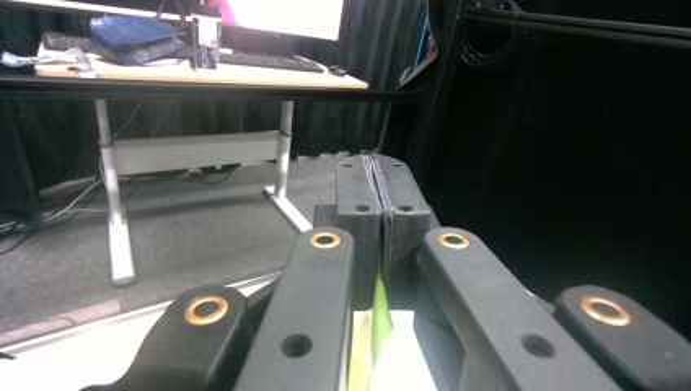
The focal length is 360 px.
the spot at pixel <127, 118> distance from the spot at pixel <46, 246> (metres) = 0.61
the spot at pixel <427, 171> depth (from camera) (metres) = 1.40
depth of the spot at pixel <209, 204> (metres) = 1.78
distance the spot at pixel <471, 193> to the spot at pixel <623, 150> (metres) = 0.47
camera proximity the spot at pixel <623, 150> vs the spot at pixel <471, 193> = spot at pixel <623, 150>
